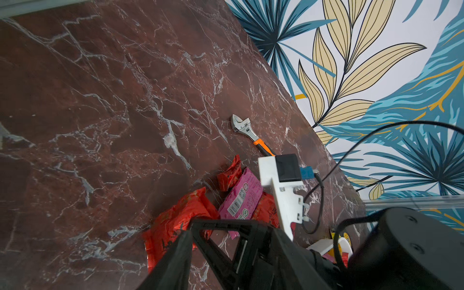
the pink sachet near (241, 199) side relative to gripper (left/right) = right
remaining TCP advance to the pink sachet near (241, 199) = 6 in
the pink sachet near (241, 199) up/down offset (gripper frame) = 5 in down
